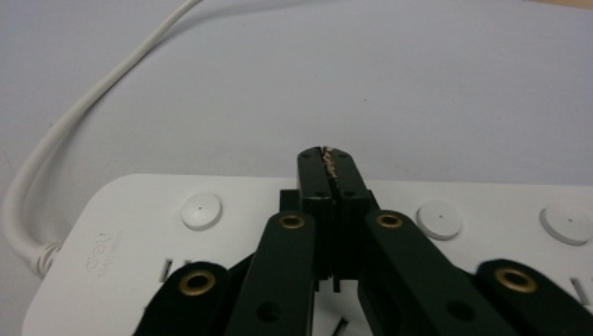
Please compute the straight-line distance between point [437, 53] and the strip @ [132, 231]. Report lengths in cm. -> approximately 23 centimetres
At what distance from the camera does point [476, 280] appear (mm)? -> approximately 60 millimetres
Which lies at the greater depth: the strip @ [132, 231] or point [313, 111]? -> point [313, 111]
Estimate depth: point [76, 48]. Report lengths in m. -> approximately 0.25 metres
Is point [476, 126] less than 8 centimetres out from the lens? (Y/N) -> N
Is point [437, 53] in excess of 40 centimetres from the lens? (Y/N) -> N
